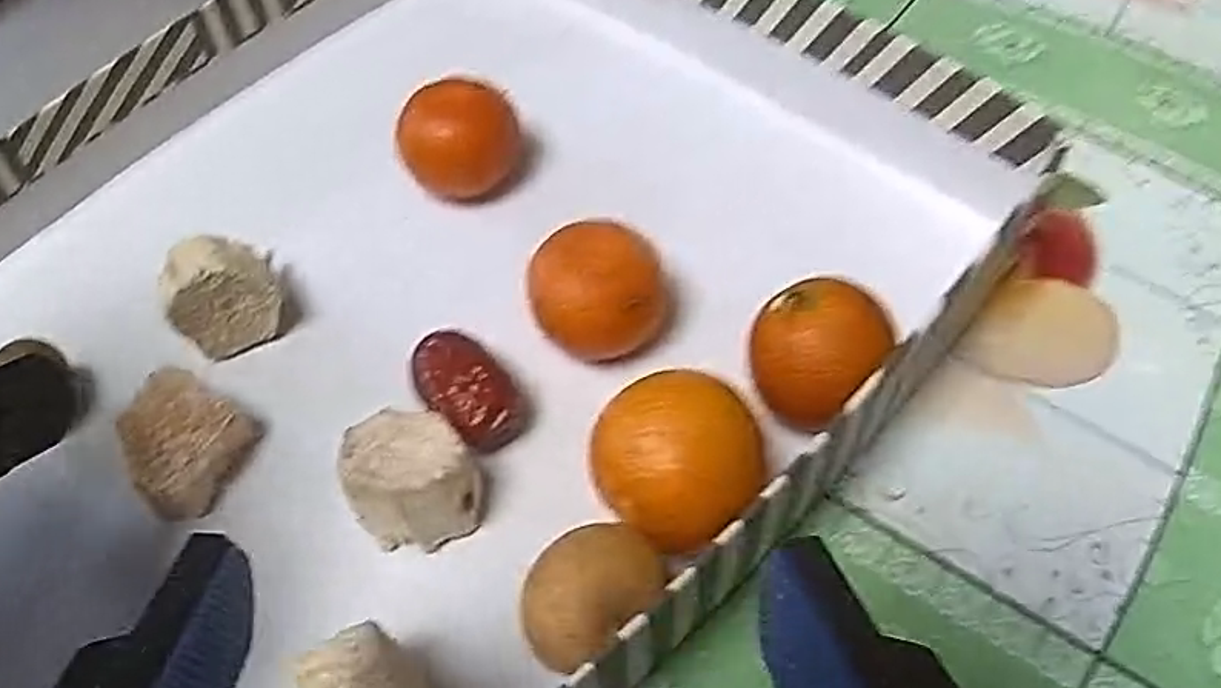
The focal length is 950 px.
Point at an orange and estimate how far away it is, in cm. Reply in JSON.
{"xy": [675, 456], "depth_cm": 16.1}
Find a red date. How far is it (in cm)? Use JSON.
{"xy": [454, 373], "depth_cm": 19.7}
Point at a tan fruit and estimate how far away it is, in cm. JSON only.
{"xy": [598, 574], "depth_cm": 15.4}
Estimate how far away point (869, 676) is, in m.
0.082
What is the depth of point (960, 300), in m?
0.174
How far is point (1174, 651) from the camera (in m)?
0.139
